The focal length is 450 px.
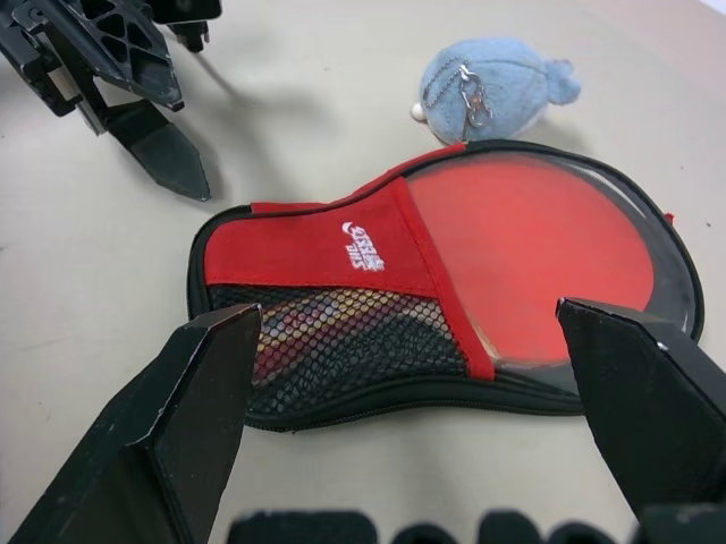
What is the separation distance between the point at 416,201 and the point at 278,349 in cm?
12.1

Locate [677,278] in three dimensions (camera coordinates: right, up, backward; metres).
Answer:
(0.162, -0.003, -0.225)

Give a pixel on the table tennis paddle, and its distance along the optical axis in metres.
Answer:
[545, 251], 0.235 metres

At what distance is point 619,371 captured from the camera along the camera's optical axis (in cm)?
7.8

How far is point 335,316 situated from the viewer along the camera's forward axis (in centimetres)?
17.2

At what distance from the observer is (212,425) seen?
0.073 m

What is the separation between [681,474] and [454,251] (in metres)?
0.171

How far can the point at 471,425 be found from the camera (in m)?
0.195

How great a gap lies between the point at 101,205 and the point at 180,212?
0.143ft

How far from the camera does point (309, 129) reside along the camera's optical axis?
294 mm

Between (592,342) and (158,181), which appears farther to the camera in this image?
(158,181)

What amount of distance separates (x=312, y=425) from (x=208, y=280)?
70 millimetres

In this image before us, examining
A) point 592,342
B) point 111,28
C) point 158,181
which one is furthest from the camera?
point 158,181

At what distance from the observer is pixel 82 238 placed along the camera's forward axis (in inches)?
9.12

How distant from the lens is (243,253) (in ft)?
0.616

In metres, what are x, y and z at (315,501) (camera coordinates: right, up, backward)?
(-0.016, -0.089, -0.172)

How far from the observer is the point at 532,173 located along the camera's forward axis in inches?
10.47

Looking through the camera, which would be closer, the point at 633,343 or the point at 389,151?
the point at 633,343
